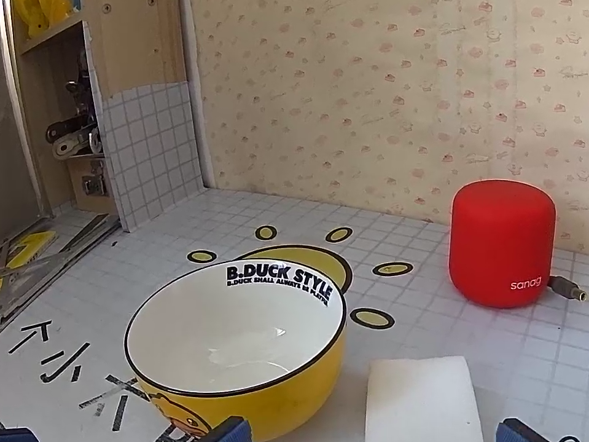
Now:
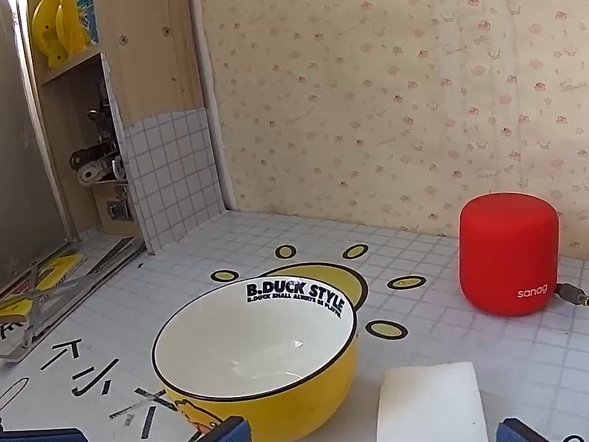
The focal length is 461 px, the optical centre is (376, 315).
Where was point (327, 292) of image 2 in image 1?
[313, 278]
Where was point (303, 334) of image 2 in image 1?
[286, 322]
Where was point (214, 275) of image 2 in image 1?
[191, 256]
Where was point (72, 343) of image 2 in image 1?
[41, 325]
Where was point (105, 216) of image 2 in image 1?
[79, 192]
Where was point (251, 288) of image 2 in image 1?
[231, 271]
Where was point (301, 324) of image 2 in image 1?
[284, 311]
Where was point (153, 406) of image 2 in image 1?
[124, 395]
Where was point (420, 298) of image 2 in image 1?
[407, 285]
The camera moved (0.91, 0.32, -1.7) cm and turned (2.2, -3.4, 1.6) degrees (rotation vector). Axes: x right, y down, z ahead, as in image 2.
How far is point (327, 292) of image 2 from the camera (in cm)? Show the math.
In image 1: (313, 278)
Lens distortion: small
With the camera's turn undone = (313, 278) rotated by (-2.2, 3.4, -1.6) degrees = (340, 297)
Shift in x = 340 − 327 = 13 px
Pixels from centre = 340 − 376 = -36 px
Depth = (focal length × move right − pixels from centre × move ahead) ÷ shift = (461 × 0.91 − (-36) × (-1.7)) ÷ 13 = (419.51 − 61.2) ÷ 13 = 358.31 ÷ 13 = 27.6 cm
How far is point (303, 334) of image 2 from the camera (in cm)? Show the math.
In image 1: (286, 322)
Lens distortion: small
With the camera's turn undone = (286, 322) rotated by (-2.2, 3.4, -1.6) degrees = (314, 342)
Shift in x = 314 − 303 = 11 px
Pixels from centre = 314 − 376 = -62 px
Depth = (focal length × move right − pixels from centre × move ahead) ÷ shift = (461 × 0.91 − (-62) × (-1.7)) ÷ 11 = (419.51 − 105.4) ÷ 11 = 314.11 ÷ 11 = 28.6 cm
